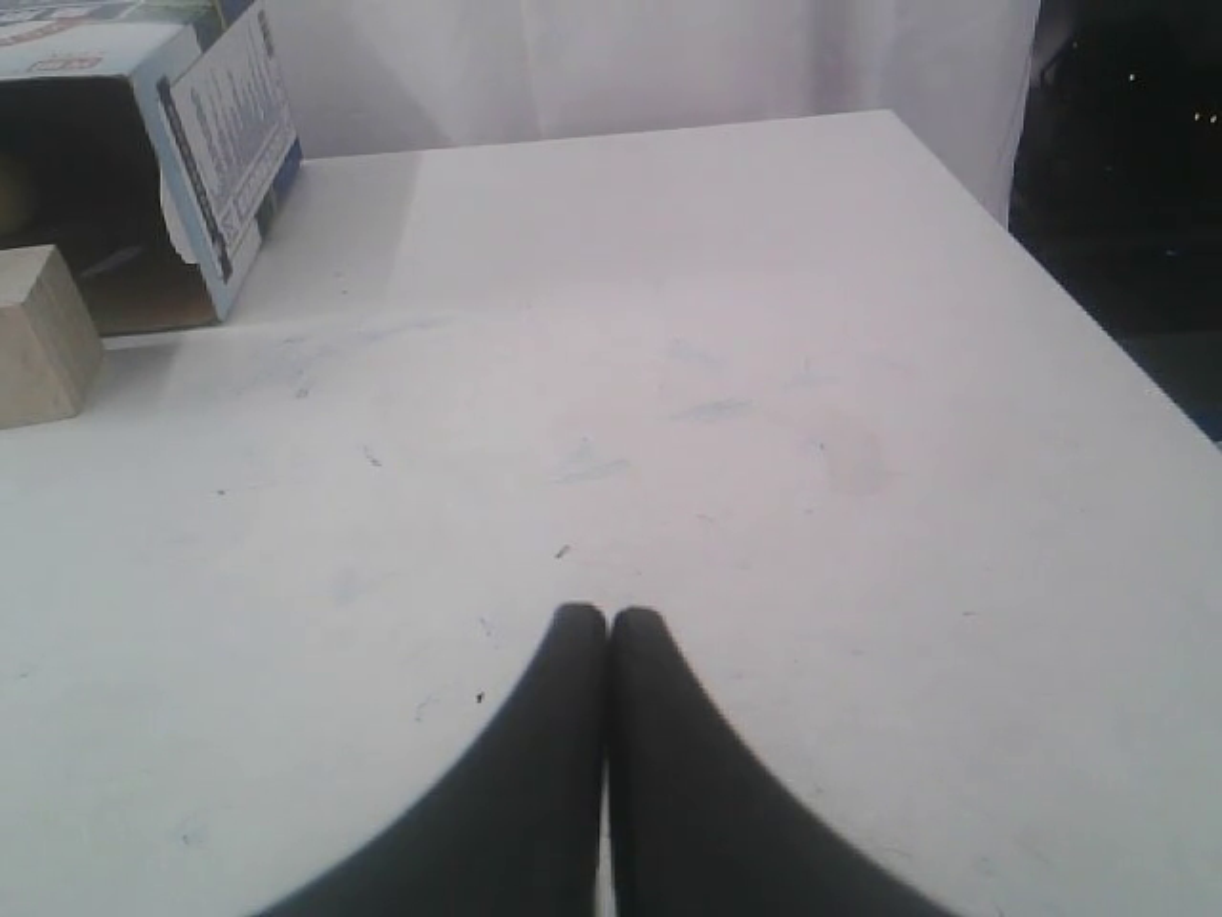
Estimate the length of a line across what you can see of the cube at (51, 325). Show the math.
Physical size ~ 7.1 cm
Edge pixels: (51, 245), (51, 421)
Size in pixels = 421 - 245 = 176 px
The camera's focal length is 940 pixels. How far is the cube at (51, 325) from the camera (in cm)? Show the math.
Depth = focal length * physical size / size in pixels = 940 * 7.1 / 176 = 37.9 cm
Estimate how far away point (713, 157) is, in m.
0.561
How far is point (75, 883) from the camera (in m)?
0.219
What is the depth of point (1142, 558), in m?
0.280
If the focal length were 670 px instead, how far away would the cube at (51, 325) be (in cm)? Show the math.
Depth = focal length * physical size / size in pixels = 670 * 7.1 / 176 = 27.0 cm
